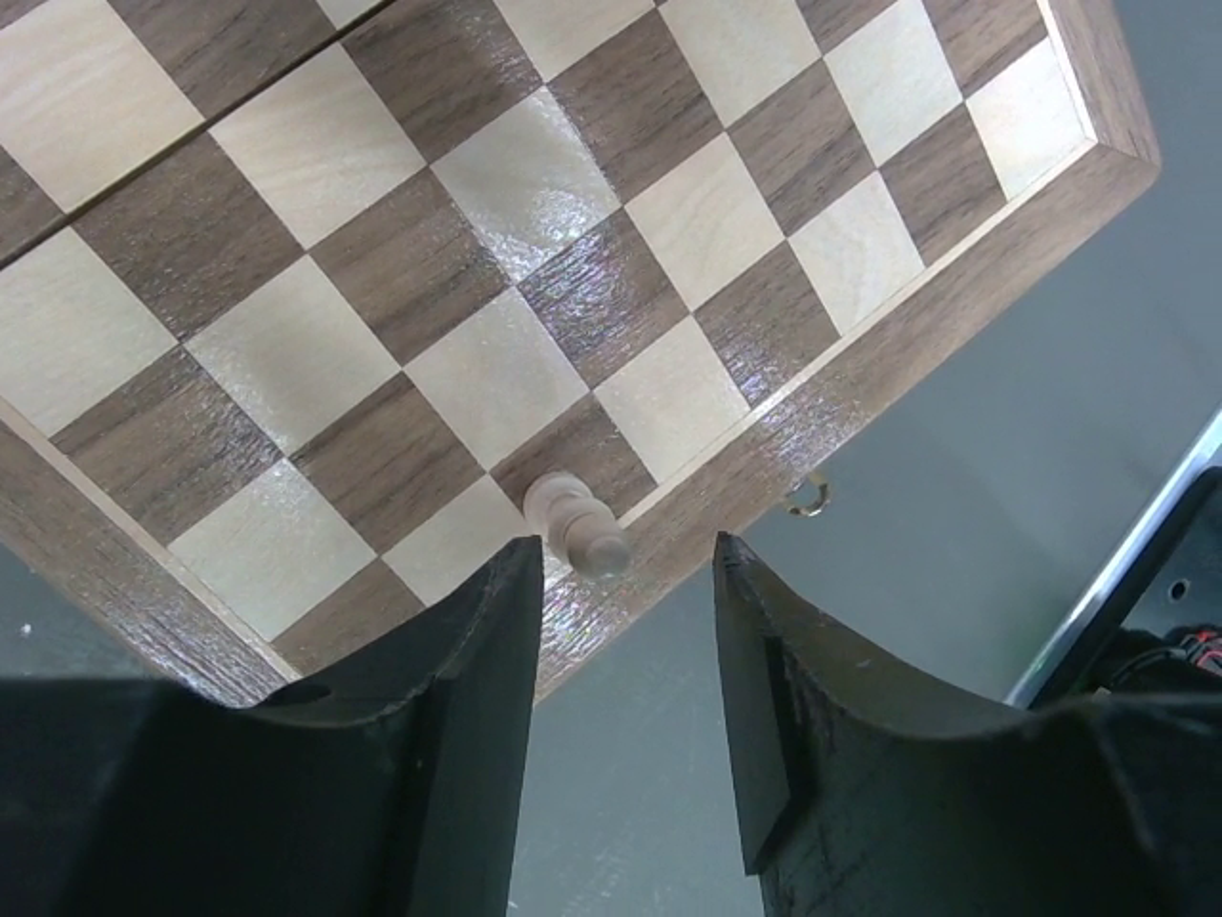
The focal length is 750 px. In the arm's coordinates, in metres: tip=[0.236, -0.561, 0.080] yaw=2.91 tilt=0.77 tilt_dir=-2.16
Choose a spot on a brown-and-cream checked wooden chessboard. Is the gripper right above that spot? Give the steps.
Brown-and-cream checked wooden chessboard: pixel (358, 266)
Going straight down, the gripper lands at: (625, 555)
Gap right in the image ~ -0.048 m
Gap up in the image ~ 0.059 m
Image right, in the arm's axes = (cos(yaw), sin(yaw)) = (cos(2.91), sin(2.91)) = (-0.973, 0.230)
Image up, in the arm's axes = (-sin(yaw), cos(yaw)) = (-0.230, -0.973)
Move = gap right * image right + gap up * image up = -0.048 * (-0.973, 0.230) + 0.059 * (-0.230, -0.973) = (0.033, -0.068) m
Goal = tip + move = (0.236, -0.561) + (0.033, -0.068) = (0.269, -0.629) m
Length of the move = sqrt(0.033**2 + (-0.068)**2) = 0.076 m
Lined up (within 0.02 m)? 0.076 >= 0.02, so no
